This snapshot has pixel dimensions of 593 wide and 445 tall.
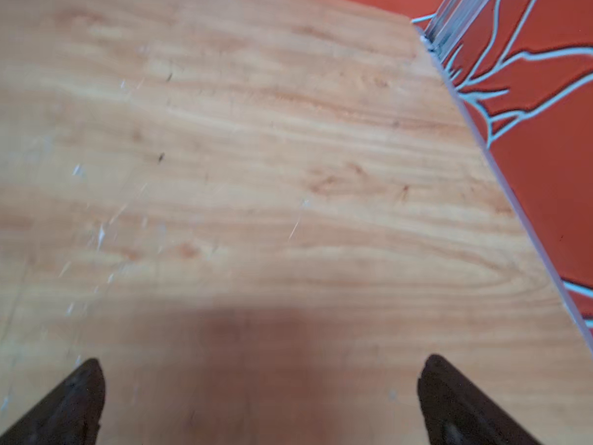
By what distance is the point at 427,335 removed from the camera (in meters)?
0.212

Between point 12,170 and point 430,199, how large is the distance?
0.288 meters

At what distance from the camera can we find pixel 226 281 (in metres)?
0.184

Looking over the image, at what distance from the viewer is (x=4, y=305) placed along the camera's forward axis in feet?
0.464

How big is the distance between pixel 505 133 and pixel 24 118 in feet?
1.487

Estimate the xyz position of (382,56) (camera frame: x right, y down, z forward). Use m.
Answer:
(0.098, -0.179, 0.375)

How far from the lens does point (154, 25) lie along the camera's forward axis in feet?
0.890

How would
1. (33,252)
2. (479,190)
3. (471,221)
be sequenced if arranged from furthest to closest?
(479,190) → (471,221) → (33,252)

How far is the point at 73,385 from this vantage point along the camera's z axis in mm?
82

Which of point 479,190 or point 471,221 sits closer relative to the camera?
point 471,221

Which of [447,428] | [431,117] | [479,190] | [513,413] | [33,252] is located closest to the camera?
[447,428]

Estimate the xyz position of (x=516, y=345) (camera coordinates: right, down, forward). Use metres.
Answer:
(0.137, 0.071, 0.232)

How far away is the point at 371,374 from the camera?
7.38 inches

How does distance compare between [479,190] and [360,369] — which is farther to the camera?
[479,190]

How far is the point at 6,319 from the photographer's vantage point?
0.140m

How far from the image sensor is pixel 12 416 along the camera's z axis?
0.417 feet

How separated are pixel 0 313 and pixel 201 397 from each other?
97 millimetres

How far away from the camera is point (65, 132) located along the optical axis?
0.192m

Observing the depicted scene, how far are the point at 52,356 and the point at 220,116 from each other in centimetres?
17.4

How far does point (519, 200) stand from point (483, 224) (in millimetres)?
120

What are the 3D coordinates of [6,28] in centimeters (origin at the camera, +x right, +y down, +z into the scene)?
(-21.8, -13.5, 21.4)

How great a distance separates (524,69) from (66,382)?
463 millimetres
